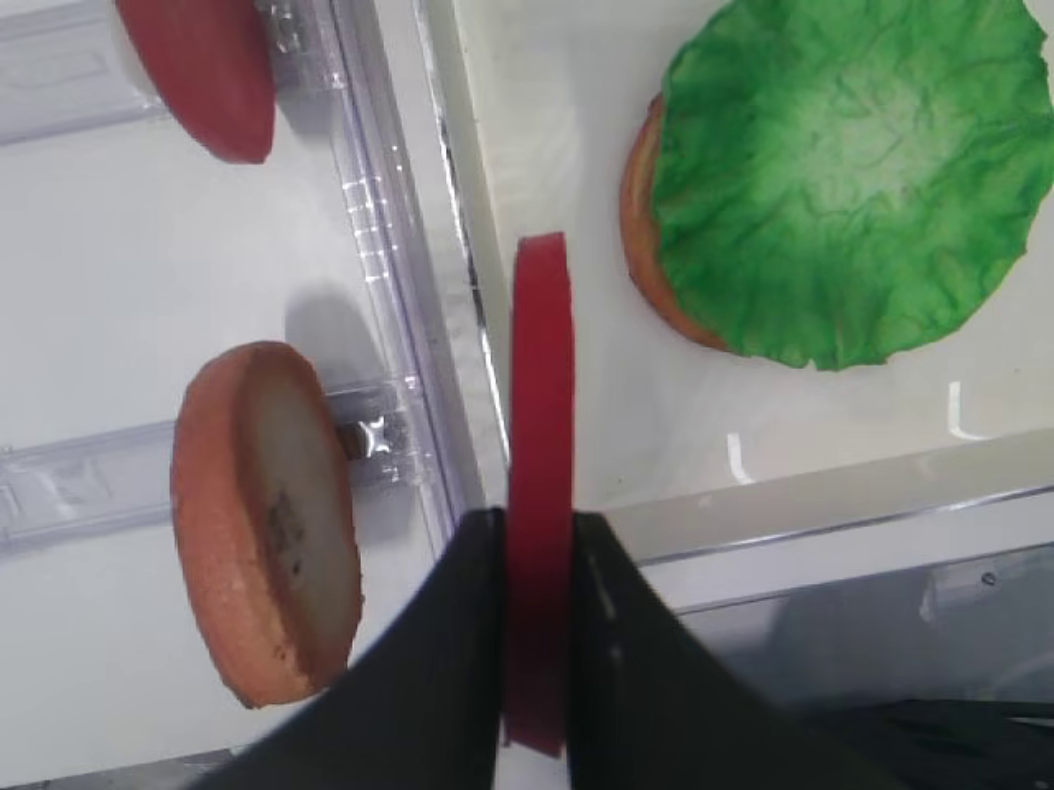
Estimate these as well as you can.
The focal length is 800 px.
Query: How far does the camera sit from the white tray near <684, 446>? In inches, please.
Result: 11.1 inches
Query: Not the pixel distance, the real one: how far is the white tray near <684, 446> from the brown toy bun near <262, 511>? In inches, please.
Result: 5.9 inches
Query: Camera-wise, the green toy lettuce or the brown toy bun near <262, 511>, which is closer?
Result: The brown toy bun
